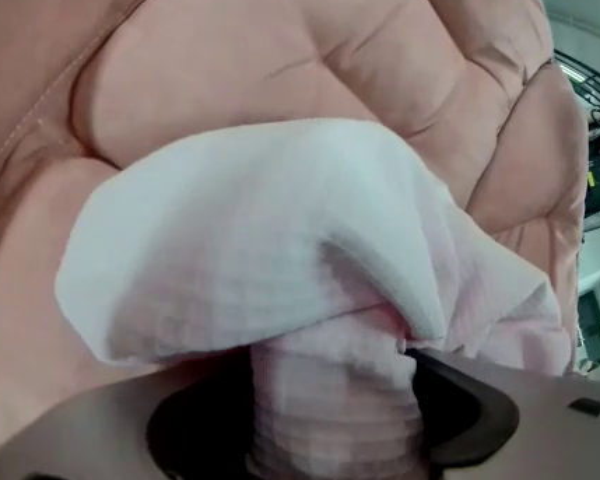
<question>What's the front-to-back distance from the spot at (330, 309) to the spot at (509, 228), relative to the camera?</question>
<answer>Approx. 11.4 centimetres.</answer>
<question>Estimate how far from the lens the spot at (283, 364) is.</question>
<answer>Approx. 6.4 centimetres.</answer>
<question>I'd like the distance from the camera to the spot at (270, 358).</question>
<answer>Approx. 6.6 centimetres.</answer>
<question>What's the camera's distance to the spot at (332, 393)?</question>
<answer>Approx. 5.8 centimetres.</answer>
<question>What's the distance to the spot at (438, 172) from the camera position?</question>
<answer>Approx. 17.4 centimetres.</answer>
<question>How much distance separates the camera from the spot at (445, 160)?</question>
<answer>Approx. 16.9 centimetres.</answer>
